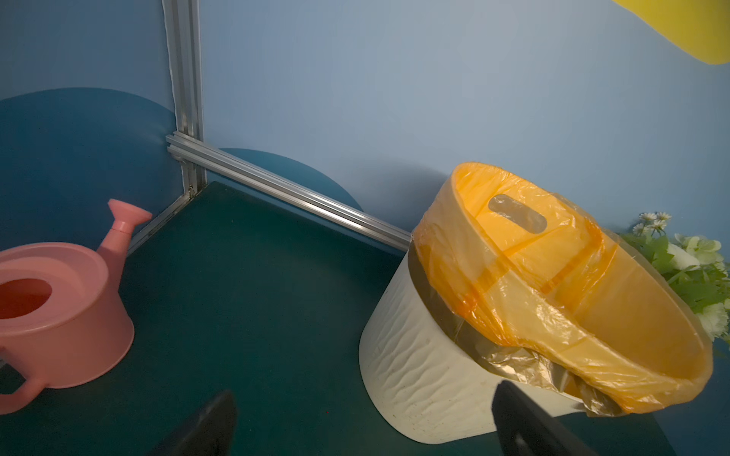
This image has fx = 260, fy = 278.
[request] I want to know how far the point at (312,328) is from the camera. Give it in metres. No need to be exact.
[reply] about 0.42 meters
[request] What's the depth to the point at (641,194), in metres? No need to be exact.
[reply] about 0.45 meters
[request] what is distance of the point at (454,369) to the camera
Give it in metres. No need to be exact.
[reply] about 0.25 meters
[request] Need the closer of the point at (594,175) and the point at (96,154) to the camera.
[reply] the point at (96,154)
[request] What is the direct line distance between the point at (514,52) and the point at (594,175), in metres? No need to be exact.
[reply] about 0.25 meters
